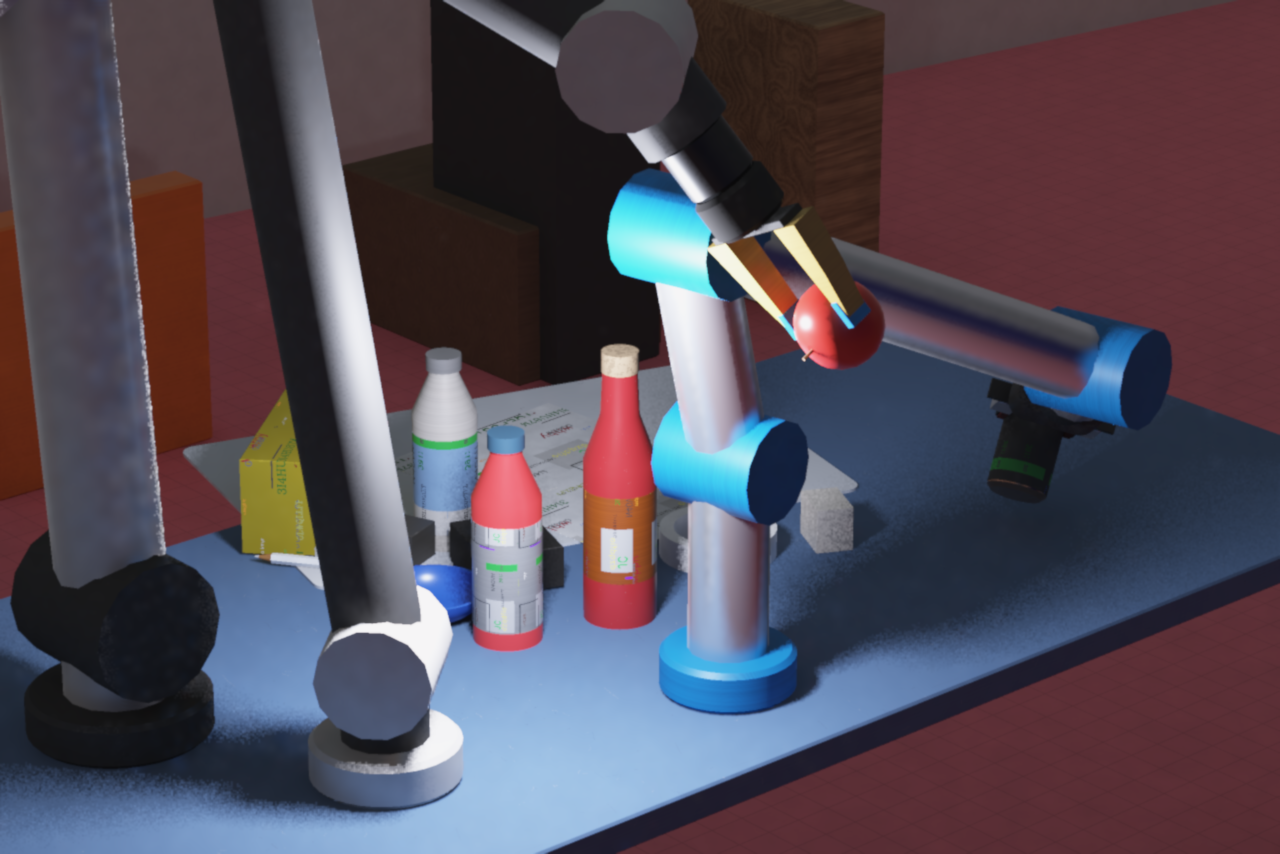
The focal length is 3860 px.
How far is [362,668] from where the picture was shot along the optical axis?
281.0 centimetres

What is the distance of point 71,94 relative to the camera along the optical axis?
2724mm

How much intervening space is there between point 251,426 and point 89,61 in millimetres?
3274

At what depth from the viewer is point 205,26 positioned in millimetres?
6803

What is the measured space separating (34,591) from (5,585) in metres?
2.539

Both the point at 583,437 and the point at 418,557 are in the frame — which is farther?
the point at 583,437

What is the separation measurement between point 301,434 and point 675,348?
30.1cm

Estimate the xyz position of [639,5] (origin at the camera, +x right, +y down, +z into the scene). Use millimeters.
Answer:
(0, -286, 2619)

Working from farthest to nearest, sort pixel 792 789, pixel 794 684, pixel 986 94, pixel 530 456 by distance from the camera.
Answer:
pixel 986 94 > pixel 792 789 > pixel 530 456 > pixel 794 684

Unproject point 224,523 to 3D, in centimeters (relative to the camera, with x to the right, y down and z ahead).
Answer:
(-60.5, 14.1, 562.2)

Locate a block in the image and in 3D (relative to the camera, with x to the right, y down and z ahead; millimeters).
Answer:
(826, 520), at (158, 79, 3278)

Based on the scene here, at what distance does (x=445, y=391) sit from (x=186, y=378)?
2675 millimetres

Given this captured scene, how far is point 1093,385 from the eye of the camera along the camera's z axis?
3.060m

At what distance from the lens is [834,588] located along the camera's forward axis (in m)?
3.219

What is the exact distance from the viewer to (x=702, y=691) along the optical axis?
2988 mm

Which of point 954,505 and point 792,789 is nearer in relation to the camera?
point 954,505

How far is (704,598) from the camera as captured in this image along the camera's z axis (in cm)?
298.6

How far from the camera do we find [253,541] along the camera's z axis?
3.271m
